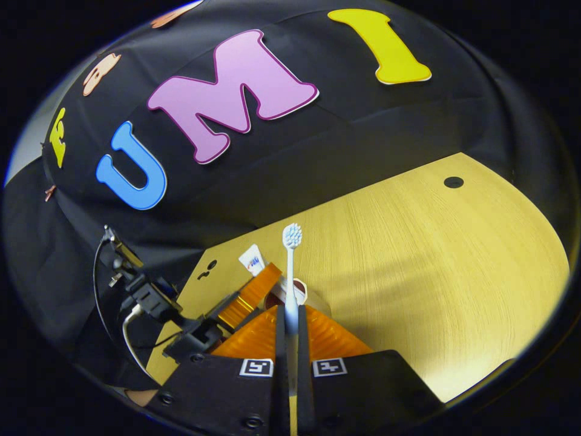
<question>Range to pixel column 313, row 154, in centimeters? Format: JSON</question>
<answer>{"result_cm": 45.2}</answer>
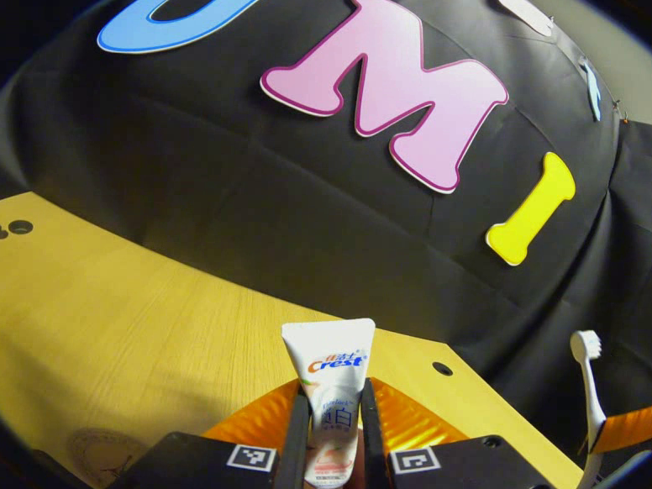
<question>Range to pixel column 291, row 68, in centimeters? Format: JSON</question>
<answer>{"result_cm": 29.3}</answer>
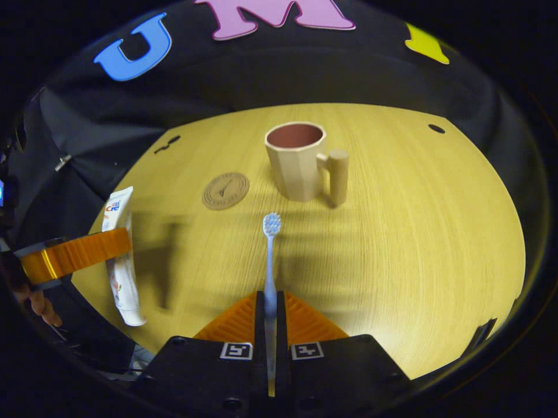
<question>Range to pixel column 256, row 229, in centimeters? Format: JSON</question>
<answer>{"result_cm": 24.5}</answer>
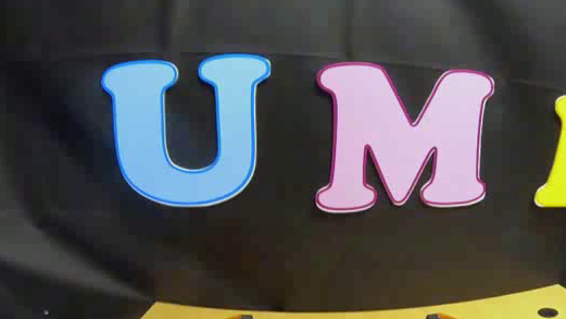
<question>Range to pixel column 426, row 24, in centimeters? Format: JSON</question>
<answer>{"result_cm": 59.0}</answer>
